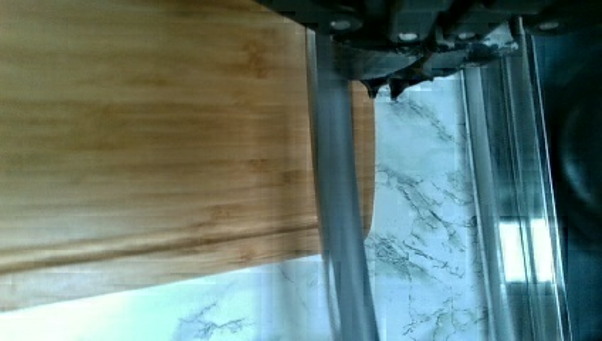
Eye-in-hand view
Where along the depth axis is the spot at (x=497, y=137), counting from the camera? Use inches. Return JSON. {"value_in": 12.4}
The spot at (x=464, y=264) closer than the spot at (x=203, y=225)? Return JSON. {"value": false}
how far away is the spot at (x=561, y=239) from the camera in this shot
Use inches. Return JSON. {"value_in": 11.9}
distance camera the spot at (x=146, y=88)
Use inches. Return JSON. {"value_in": 8.2}
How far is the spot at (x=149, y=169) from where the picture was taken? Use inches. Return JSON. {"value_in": 8.0}
